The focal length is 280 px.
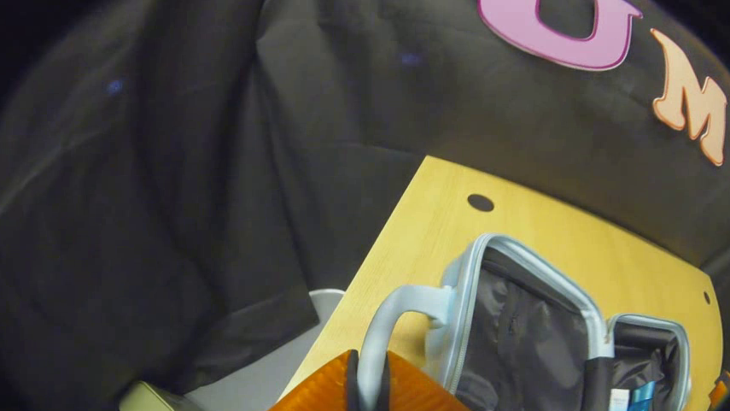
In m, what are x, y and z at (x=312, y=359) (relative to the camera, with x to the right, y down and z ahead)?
(-0.054, 0.171, 0.228)

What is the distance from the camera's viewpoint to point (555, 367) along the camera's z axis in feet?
0.619

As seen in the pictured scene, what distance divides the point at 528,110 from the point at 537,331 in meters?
0.434

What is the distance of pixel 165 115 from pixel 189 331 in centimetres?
58.7

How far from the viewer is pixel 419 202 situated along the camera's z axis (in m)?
0.460

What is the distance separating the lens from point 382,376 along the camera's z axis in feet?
0.336

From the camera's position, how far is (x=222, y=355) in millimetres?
634

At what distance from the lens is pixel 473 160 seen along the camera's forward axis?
561mm

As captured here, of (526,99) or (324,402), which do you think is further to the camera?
(526,99)

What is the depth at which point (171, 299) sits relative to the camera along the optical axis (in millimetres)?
487

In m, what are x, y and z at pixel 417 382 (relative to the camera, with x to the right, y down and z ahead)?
(0.023, 0.086, 0.094)

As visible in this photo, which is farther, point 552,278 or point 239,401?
point 239,401

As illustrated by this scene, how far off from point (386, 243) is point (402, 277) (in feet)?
0.213

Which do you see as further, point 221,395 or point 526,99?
point 221,395

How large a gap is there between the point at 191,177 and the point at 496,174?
654 mm

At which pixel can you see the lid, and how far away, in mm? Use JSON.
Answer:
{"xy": [511, 331], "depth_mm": 230}

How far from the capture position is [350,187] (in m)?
0.733

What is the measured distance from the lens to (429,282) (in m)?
0.323
